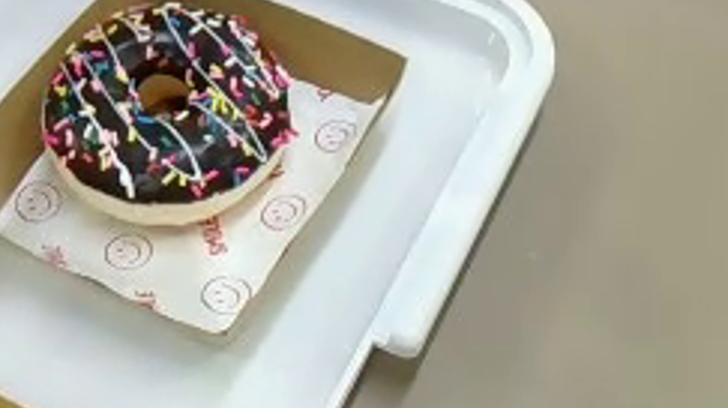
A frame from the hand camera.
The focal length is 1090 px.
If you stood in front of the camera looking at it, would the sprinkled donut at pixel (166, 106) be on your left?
no

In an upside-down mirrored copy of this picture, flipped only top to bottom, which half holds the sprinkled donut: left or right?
left

